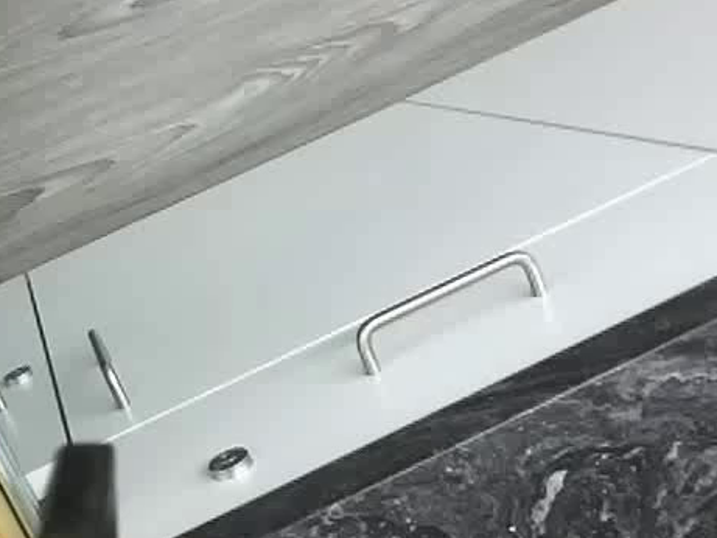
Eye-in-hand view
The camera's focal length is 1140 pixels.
Q: Would you say the spot at (422, 308) is behind the spot at (682, 524), depth-wise, from the camera's view?
A: Yes
Q: Camera-to-spot at (568, 307) range?
A: About 62.3 cm
Q: Need depth of the spot at (699, 364) from the camera.
A: About 54.4 cm
Q: Is the camera more than 41 cm away from the spot at (448, 178)?
A: Yes
